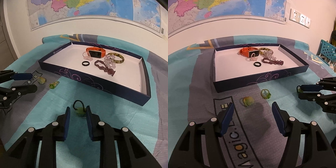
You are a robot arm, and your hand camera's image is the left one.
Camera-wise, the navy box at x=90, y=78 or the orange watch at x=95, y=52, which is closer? The navy box.
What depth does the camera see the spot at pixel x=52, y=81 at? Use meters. Approx. 0.184 meters.
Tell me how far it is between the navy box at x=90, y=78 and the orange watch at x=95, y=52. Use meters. Approx. 0.127 meters.
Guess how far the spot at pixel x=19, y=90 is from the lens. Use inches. Approx. 4.2 inches.
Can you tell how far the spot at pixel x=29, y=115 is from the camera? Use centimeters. Approx. 12.0 centimeters.
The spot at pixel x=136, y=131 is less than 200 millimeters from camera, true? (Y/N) Y.
